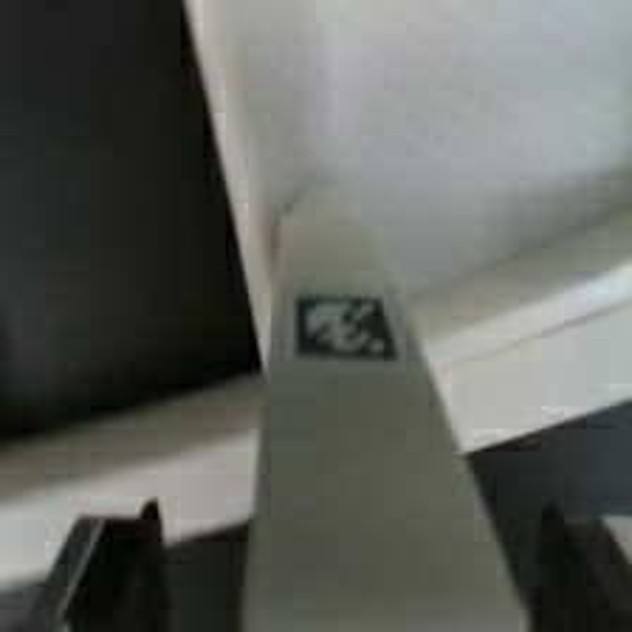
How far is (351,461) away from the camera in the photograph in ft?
0.226

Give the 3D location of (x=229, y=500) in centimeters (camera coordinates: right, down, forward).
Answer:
(-3.3, 3.9, 16.4)

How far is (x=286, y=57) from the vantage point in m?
0.159

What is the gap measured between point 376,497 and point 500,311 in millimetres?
110

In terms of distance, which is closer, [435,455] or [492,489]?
[435,455]

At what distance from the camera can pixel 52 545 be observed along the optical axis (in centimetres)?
16.5

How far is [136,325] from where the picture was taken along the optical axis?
0.598 feet

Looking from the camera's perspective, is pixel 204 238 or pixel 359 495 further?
pixel 204 238

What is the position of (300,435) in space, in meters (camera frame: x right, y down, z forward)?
(-0.003, 0.012, 0.073)

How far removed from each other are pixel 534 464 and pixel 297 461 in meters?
0.167

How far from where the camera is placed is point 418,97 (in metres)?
0.163

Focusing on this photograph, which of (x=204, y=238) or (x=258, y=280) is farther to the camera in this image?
(x=204, y=238)

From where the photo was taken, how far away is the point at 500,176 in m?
0.169

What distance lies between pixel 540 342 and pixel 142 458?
0.472ft

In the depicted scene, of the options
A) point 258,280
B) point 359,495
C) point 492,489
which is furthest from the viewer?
point 492,489

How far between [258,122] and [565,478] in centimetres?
16.2

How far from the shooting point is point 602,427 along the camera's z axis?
0.647 ft

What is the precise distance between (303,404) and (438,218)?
4.32 inches

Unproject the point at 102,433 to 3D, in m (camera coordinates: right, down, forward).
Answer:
(-0.088, 0.028, 0.181)

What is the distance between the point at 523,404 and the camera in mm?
160

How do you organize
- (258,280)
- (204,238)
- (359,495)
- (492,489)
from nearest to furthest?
(359,495)
(258,280)
(204,238)
(492,489)

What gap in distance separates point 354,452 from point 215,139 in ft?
0.386

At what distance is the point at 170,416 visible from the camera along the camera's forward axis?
178 mm
